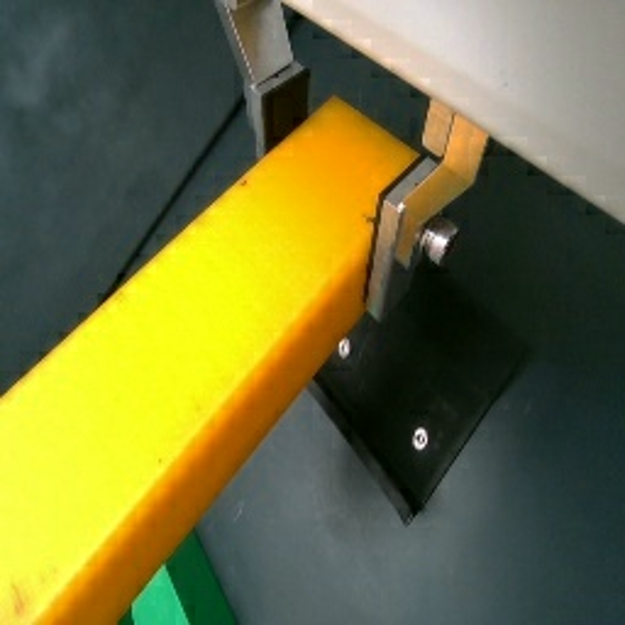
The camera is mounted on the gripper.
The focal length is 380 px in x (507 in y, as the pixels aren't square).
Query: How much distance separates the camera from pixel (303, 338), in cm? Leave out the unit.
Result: 12
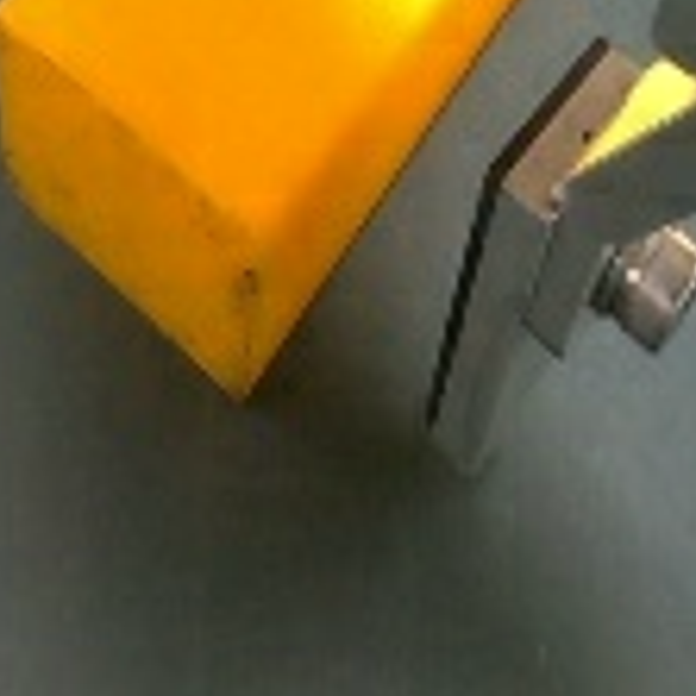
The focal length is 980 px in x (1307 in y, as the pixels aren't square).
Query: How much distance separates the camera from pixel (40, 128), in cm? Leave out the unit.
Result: 14
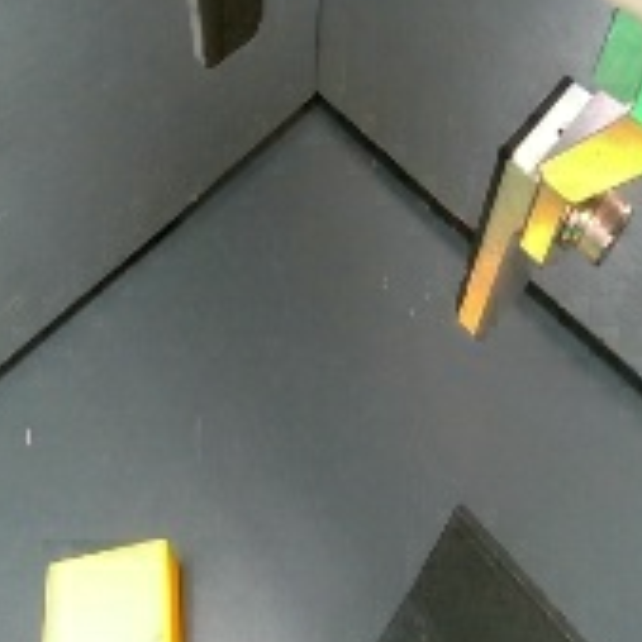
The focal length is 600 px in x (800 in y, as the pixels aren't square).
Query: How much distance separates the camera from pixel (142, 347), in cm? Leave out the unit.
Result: 33
